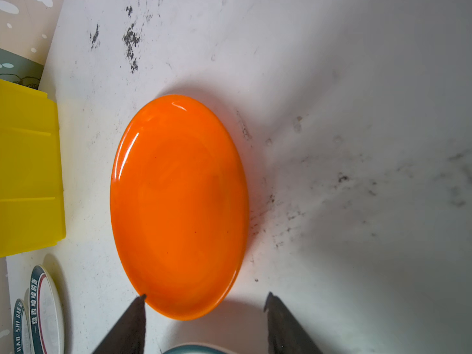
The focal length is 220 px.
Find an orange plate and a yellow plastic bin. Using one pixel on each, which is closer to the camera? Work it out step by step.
Orange plate: pixel (179, 199), depth ≈ 16.6 cm
Yellow plastic bin: pixel (11, 163), depth ≈ 29.5 cm
Compare the depths: 16.6 < 29.5
Closer to the camera: orange plate
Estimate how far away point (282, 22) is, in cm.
12.1
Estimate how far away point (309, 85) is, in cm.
11.2
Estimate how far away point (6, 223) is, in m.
0.283
